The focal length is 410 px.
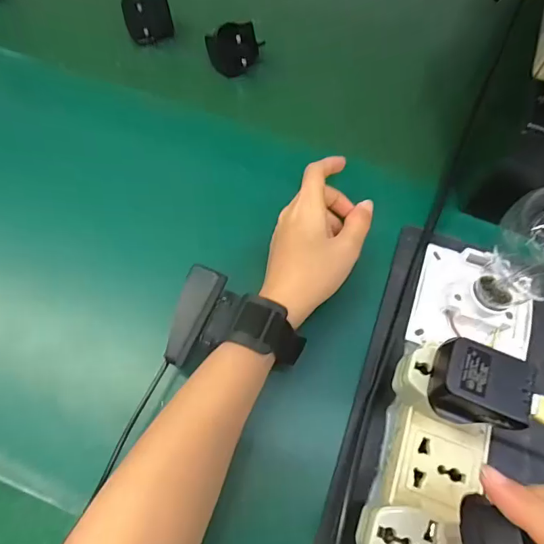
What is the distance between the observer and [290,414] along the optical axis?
315 millimetres

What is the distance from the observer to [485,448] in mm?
254

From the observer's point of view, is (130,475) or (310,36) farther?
(310,36)

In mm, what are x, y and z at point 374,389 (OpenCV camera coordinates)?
(74, 85, 295)

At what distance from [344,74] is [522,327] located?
339mm

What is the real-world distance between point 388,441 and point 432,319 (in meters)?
0.099

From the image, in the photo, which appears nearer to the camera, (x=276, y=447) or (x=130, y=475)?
(x=130, y=475)

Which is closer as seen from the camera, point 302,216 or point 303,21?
point 302,216

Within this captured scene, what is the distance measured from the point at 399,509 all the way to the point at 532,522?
72mm

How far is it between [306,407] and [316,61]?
0.393 metres

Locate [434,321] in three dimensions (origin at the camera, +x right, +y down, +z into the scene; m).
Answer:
(0.126, 0.038, 0.316)

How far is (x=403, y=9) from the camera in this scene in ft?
1.465

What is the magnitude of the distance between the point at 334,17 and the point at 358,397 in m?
0.421

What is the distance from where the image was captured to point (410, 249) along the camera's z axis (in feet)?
1.133

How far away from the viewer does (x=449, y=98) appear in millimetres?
432

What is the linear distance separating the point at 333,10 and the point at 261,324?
1.313 feet

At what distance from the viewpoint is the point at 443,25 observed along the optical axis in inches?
17.00

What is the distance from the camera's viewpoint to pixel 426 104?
1.465 ft

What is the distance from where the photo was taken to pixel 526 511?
0.518ft

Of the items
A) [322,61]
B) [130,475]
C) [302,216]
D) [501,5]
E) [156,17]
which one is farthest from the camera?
[322,61]

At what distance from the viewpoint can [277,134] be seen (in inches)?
20.85

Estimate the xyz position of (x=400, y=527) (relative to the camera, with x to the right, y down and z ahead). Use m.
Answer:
(0.066, 0.132, 0.210)

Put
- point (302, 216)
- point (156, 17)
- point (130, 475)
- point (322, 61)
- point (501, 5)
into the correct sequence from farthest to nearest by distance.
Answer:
point (322, 61)
point (156, 17)
point (501, 5)
point (302, 216)
point (130, 475)
